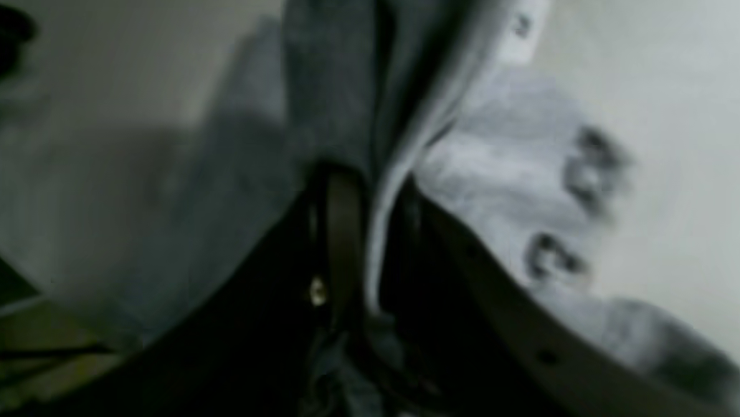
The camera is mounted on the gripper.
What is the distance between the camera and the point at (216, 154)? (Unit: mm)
about 260 mm
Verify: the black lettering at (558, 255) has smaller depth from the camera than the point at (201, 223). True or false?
true
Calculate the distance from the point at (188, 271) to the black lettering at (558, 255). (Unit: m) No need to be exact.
about 0.20 m
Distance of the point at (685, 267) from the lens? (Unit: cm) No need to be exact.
about 18 cm
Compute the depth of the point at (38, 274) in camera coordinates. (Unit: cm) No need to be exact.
about 27 cm
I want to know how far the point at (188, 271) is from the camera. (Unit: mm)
about 234 mm
